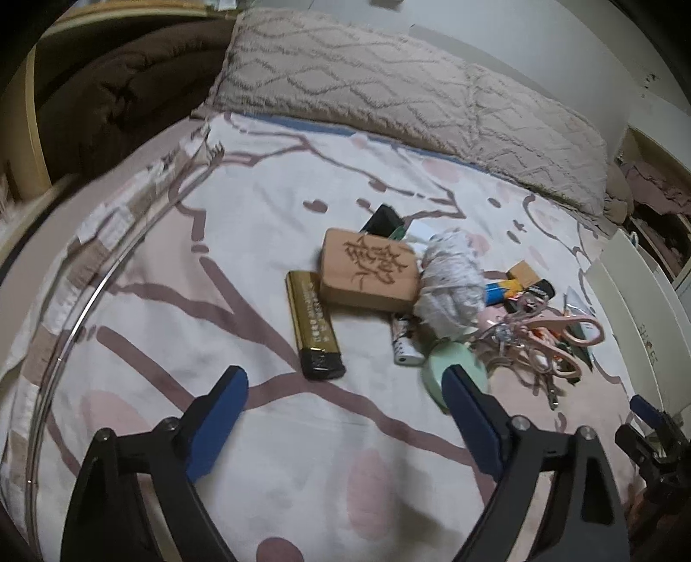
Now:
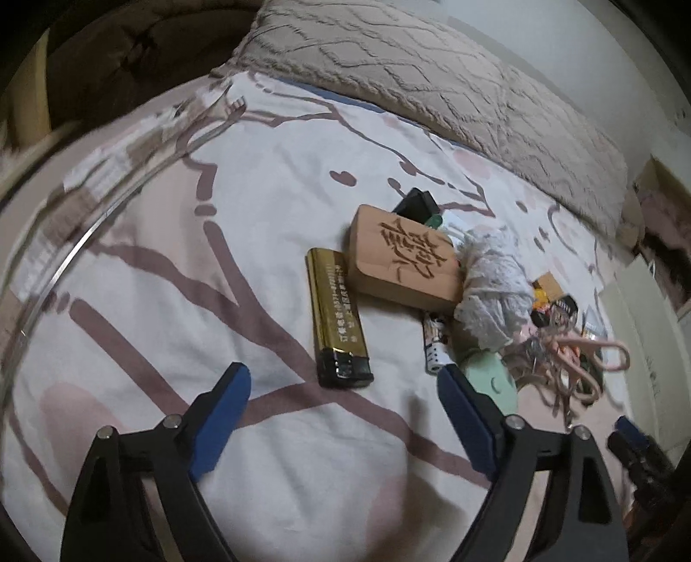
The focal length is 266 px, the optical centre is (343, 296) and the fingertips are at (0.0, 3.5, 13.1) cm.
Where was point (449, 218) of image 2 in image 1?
[415, 228]
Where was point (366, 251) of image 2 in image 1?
[331, 268]
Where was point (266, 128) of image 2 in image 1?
[245, 168]
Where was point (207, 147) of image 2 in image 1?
[196, 193]
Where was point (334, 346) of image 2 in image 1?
[311, 346]
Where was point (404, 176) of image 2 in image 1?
[373, 194]
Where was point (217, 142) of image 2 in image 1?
[204, 188]
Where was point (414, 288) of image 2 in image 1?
[376, 294]
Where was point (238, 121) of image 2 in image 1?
[220, 165]
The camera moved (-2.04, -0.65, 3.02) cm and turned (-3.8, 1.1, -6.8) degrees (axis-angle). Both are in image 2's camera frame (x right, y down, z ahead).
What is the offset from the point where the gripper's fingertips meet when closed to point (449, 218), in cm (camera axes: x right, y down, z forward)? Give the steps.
In image 1: (415, 228)
Lens distortion: too large to triangulate
Depth by eye ≈ 23.9 cm
Right of the camera ≈ 10.4 cm
Down from the camera ≈ -7.6 cm
From the fingertips = (right, down, depth) − fingertips = (10.4, -7.6, 23.9) − (0.0, 3.5, 13.1) = (10.4, -11.1, 10.8) cm
Is that point where the fingertips would close? no
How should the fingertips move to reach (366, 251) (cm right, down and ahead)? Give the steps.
In image 1: (331, 268)
Lens distortion: small
Corrected for the turn = (331, 268) rotated by (3.8, -1.1, 6.8) degrees = (330, 248)
Parallax in x = 330 − 366 = -36 px
Pixels from centre = 330 − 343 = -13 px
Depth = (focal length × move right − pixels from centre × move ahead) ÷ parallax = (266 × (-2.04) − (-13) × 3.02) ÷ (-36) = (-542.64 − (-39.26)) ÷ (-36) = -503.38 ÷ (-36) = 14.0 cm
Right of the camera = (x − centre x) × depth ÷ focal length = (366 − 343) × 14.0 ÷ 266 = 1.2 cm
Down from the camera = (y − centre y) × depth ÷ focal length = (251 − 296) × 14.0 ÷ 266 = -2.4 cm
From the fingertips = (right, down, depth) − fingertips = (1.2, -2.4, 14.0) − (0.0, 3.5, 13.1) = (1.2, -5.9, 0.9) cm
Is that point where the fingertips would close? no
